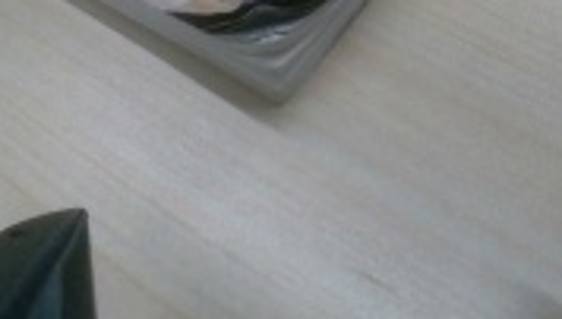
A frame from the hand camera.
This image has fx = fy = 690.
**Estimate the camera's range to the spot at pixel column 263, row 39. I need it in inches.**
Relative to the camera, the spot at pixel column 263, row 39 sits at a depth of 5.1 inches.

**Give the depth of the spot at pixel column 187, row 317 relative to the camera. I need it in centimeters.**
The spot at pixel column 187, row 317 is at a depth of 11.4 centimeters.

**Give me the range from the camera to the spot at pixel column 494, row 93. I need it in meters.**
The distance between the lens and the spot at pixel column 494, row 93 is 0.133 meters.

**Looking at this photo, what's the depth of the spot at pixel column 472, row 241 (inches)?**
The range from the camera to the spot at pixel column 472, row 241 is 4.7 inches.

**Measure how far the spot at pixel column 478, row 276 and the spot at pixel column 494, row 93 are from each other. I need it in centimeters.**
Between the spot at pixel column 478, row 276 and the spot at pixel column 494, row 93, the distance is 3.8 centimeters.

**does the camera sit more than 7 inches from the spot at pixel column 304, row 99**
No.

